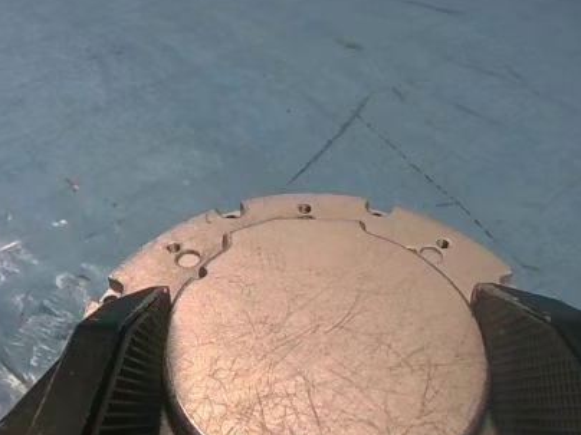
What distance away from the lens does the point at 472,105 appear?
0.24m

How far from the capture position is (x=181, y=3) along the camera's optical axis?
29.8 cm

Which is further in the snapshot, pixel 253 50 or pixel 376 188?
pixel 253 50

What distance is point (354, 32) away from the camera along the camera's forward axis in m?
0.28

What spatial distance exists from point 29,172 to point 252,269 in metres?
0.13

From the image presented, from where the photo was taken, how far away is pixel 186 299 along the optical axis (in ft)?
0.34

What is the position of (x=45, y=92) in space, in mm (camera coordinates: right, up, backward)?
(-104, 53, -235)

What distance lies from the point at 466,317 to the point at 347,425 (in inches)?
1.23

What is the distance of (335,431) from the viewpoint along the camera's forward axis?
0.08 meters

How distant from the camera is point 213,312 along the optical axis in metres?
0.10

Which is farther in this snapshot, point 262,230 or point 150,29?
point 150,29

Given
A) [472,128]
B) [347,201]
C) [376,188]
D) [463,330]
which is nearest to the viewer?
[463,330]

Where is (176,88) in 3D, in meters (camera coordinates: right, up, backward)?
(-0.049, 0.055, -0.239)

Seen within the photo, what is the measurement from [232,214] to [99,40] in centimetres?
18.1

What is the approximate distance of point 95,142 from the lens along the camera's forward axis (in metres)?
0.21

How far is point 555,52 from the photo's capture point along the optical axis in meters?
0.27

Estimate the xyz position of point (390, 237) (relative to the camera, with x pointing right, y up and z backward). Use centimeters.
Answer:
(2.1, -0.4, -12.4)

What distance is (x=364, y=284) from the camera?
4.18 inches

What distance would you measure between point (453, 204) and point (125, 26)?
7.29 inches

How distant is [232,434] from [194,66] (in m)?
0.20

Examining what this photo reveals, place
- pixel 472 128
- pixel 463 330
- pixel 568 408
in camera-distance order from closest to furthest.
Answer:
pixel 568 408 < pixel 463 330 < pixel 472 128

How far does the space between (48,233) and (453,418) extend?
0.456 feet

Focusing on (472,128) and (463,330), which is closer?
(463,330)
